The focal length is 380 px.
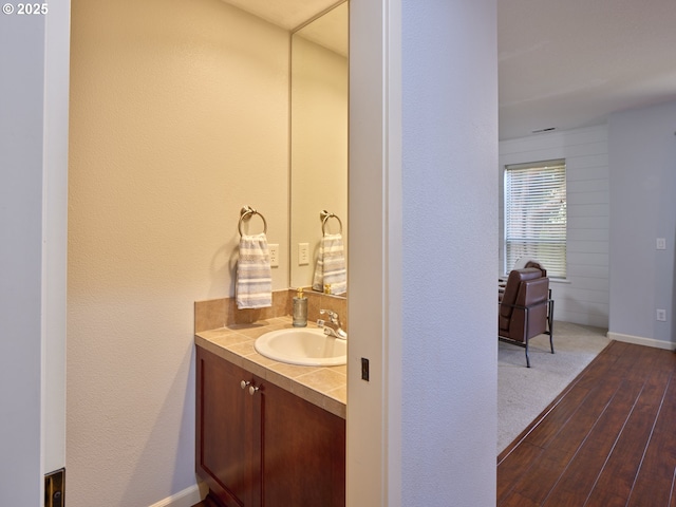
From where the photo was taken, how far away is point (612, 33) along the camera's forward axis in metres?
2.57

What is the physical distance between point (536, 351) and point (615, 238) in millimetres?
1639

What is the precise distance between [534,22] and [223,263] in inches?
97.5

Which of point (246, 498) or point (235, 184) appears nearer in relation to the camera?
point (246, 498)

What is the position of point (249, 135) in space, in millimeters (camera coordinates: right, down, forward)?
(-455, -608, 1949)

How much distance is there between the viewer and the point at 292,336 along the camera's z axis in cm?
182

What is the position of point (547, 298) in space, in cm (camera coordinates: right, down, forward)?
(212, 45, 383)

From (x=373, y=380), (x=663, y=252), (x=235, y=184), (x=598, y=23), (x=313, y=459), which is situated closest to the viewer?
(x=373, y=380)

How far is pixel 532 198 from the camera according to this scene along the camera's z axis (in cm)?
546

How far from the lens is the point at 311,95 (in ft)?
7.04

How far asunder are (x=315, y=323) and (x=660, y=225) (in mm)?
4140

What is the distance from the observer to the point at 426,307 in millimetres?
1068

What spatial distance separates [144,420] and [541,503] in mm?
1878

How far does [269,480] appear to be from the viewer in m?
1.36

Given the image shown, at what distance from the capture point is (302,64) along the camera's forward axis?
84.4 inches

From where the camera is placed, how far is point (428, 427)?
1081 mm

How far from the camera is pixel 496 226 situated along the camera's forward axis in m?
1.45

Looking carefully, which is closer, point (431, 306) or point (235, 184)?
point (431, 306)

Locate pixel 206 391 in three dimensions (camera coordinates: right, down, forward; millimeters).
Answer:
(-597, 626, 1716)

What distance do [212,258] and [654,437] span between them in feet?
9.38

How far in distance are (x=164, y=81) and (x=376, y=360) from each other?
1.50 metres

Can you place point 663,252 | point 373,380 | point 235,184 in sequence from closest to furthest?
1. point 373,380
2. point 235,184
3. point 663,252

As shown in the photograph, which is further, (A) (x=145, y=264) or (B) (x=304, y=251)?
(B) (x=304, y=251)
